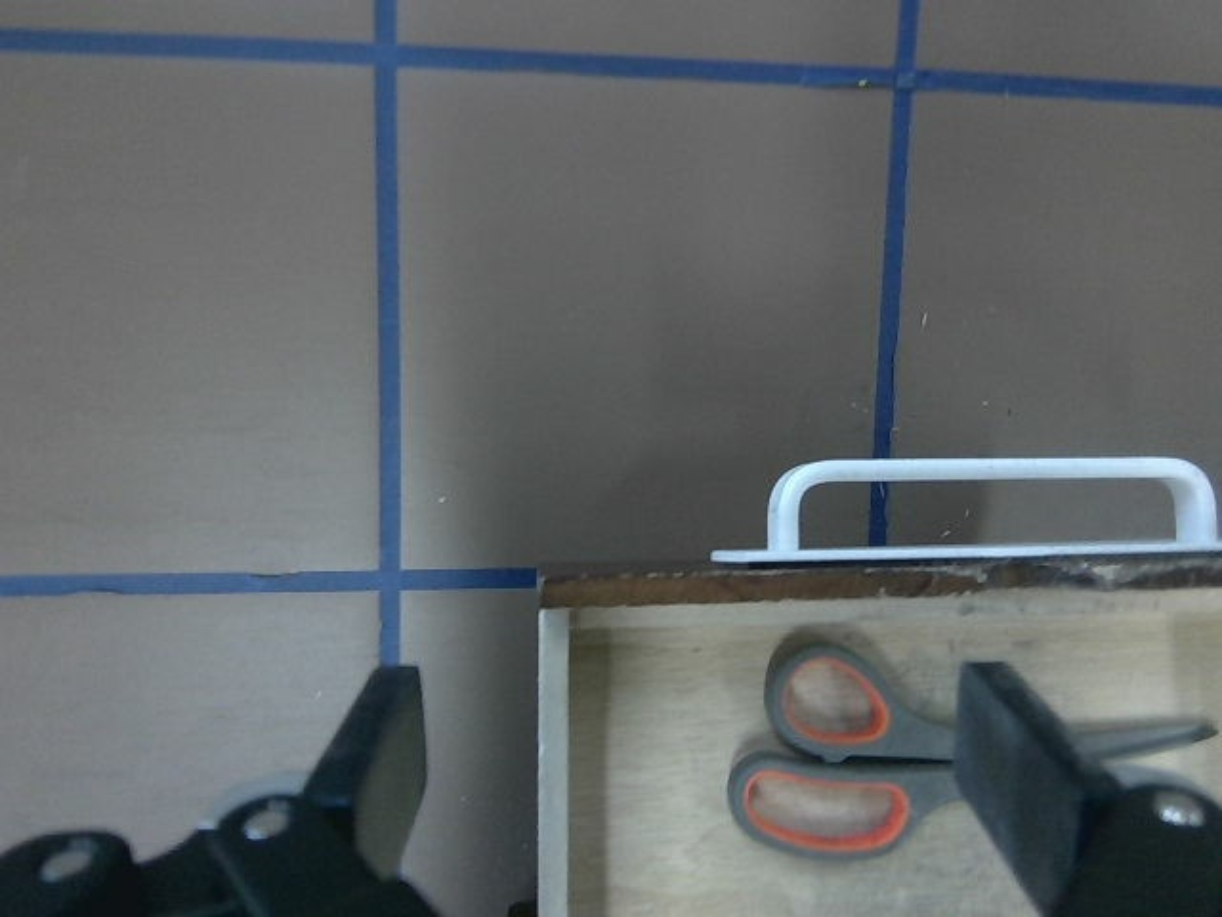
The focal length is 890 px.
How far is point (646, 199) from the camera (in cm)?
42.2
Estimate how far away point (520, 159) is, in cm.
41.4
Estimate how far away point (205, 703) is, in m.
0.423
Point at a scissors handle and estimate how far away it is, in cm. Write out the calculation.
Pixel: (821, 810)
Edge pixels: (731, 800), (927, 813)
Span in the image = sqrt((927 - 731)^2 + (813 - 800)^2) = 196 px
Physical span ≈ 7.5 cm
Depth = focal length * physical span / span in the image = 890 * 7.5 / 196 = 34.1 cm
